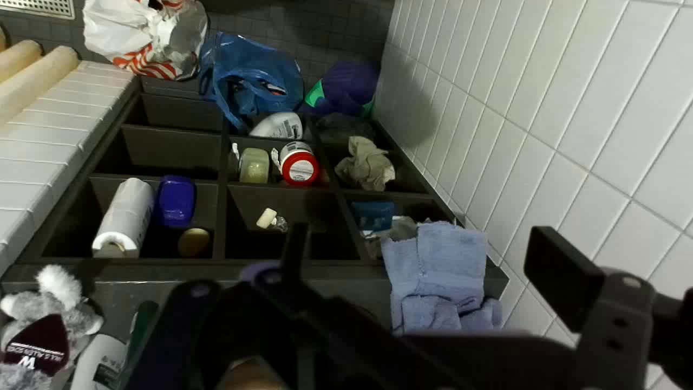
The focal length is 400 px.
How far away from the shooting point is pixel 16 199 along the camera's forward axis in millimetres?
598

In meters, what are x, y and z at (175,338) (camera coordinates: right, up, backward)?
(-0.038, -0.032, -0.088)

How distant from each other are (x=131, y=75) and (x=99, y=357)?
92.3 cm

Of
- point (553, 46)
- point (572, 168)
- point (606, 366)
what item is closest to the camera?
point (606, 366)

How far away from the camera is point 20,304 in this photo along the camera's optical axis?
1.603 ft

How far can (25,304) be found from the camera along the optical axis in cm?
48.8

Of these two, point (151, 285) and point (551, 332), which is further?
point (551, 332)

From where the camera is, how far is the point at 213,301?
0.10m

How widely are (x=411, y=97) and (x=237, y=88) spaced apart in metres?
0.50

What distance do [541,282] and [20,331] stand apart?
1.931 feet

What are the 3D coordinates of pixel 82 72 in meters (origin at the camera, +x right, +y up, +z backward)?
(-0.745, 0.346, -1.121)

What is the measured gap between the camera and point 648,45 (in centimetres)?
50.6

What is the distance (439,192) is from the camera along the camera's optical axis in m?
0.98

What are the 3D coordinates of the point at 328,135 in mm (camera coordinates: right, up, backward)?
(-55, 182, -1218)

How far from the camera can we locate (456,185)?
2.985 feet

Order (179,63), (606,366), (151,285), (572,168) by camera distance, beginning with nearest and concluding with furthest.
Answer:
(606,366)
(151,285)
(572,168)
(179,63)

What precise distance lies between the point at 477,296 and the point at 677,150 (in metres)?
0.35

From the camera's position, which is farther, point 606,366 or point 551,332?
point 551,332

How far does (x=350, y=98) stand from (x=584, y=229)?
971 millimetres

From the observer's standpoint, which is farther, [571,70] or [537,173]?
[537,173]

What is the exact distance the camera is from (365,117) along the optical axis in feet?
4.72

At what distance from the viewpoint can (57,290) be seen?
45.3cm

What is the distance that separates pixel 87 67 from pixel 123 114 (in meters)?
0.28
